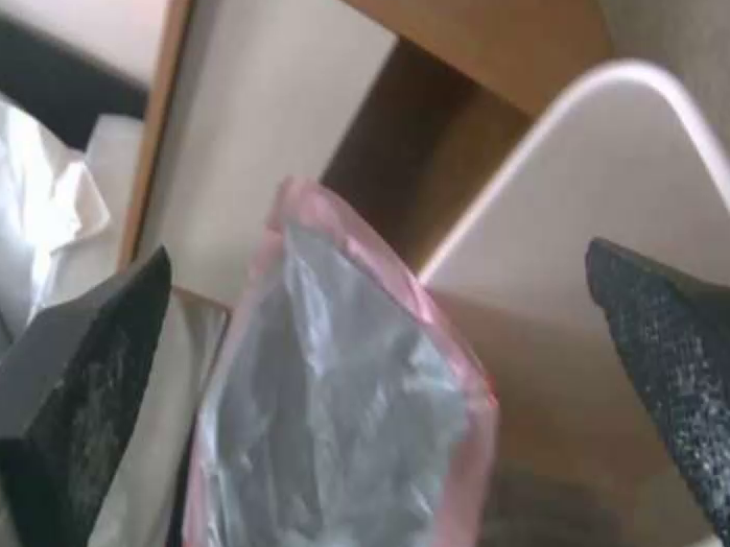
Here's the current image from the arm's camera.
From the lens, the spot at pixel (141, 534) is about 55.4 cm away.
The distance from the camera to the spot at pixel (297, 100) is 42.8 cm.
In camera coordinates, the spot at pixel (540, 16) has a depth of 50.7 cm.
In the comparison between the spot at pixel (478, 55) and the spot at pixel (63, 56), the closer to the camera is the spot at pixel (478, 55).
